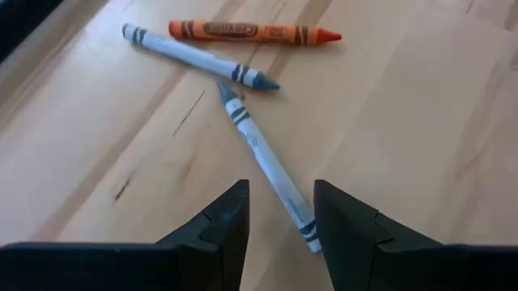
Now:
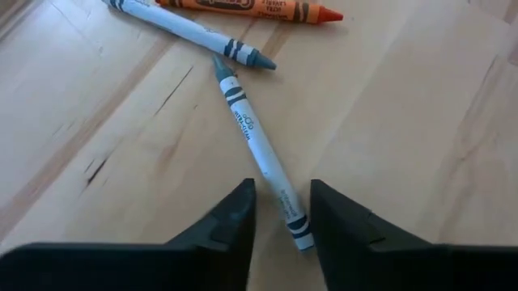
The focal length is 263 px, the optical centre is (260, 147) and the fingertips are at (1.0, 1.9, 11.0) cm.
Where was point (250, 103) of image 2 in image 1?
[255, 121]
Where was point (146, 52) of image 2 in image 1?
[163, 81]
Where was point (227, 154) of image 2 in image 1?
[238, 169]
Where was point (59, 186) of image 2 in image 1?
[93, 203]
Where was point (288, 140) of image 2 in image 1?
[294, 154]
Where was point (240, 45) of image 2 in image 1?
[246, 69]
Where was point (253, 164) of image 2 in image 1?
[263, 177]
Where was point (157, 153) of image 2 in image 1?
[175, 171]
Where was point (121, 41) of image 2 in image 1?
[140, 74]
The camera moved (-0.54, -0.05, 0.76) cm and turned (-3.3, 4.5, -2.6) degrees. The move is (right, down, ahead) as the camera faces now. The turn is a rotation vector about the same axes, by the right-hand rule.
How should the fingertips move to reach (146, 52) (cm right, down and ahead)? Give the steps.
In image 1: (163, 81)
Lens distortion: small
With the camera's turn undone = (163, 81) rotated by (3.3, -4.5, 2.6) degrees = (141, 57)
Shift in x = 141 - 146 = -5 px, too small to triangulate
Estimated depth ~ 10.4 cm
Right of the camera = (x - centre x) * depth / focal length = (146 - 260) * 10.4 / 263 = -4.5 cm
Down from the camera = (y - centre y) * depth / focal length = (52 - 147) * 10.4 / 263 = -3.8 cm
Offset = (right, down, depth) - fingertips = (-4.5, -3.8, 10.4) - (1.0, 1.9, 11.0) = (-5.5, -5.7, -0.6) cm
Is that point where the fingertips would close? no
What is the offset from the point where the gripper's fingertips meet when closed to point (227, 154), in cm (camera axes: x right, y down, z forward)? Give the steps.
In image 1: (238, 169)
Lens distortion: small
With the camera's turn undone = (238, 169) rotated by (3.3, -4.5, 2.6) degrees = (216, 152)
Shift in x = 216 - 227 = -11 px
Pixels from centre = 216 - 260 = -44 px
Depth = (focal length * move right - pixels from centre * move ahead) / shift = (263 * (-0.54) - (-44) * 0.76) / (-11) = (-142.02 - (-33.44)) / (-11) = -108.58 / (-11) = 9.9 cm
Right of the camera = (x - centre x) * depth / focal length = (227 - 260) * 9.9 / 263 = -1.2 cm
Down from the camera = (y - centre y) * depth / focal length = (154 - 147) * 9.9 / 263 = 0.3 cm
Offset = (right, down, depth) - fingertips = (-1.2, 0.3, 9.9) - (1.0, 1.9, 11.0) = (-2.2, -1.6, -1.1) cm
Is that point where the fingertips would close? no
